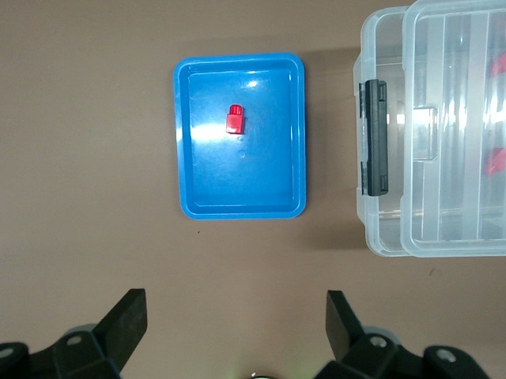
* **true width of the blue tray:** 26 centimeters
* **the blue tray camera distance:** 66 centimeters
